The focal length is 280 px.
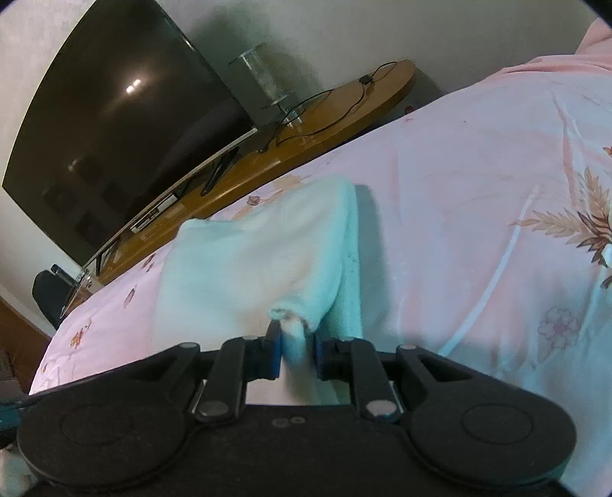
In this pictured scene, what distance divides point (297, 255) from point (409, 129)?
21.0 centimetres

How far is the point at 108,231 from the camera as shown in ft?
3.360

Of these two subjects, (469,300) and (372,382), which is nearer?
(372,382)

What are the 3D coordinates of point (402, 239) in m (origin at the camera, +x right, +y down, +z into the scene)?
(0.071, -0.013, 0.188)

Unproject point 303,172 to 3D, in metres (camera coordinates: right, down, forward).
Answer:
(0.006, -0.104, 0.332)

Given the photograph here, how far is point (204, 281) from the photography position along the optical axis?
201mm

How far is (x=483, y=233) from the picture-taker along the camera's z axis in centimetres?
15.4

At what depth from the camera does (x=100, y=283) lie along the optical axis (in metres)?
1.027

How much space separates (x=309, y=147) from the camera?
60.4 cm

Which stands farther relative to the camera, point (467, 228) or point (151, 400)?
point (467, 228)

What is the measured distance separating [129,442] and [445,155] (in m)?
0.273

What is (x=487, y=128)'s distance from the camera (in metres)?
0.206

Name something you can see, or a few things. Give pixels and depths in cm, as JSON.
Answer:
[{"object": "pink bedsheet", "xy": [459, 183], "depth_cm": 18.9}, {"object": "white knit garment", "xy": [253, 264], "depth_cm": 19.6}]

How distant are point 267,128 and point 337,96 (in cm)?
25.7

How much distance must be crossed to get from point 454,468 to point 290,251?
160 mm

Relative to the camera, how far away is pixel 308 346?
131 millimetres

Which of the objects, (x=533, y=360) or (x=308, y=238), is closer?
(x=533, y=360)

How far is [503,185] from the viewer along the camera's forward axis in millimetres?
163
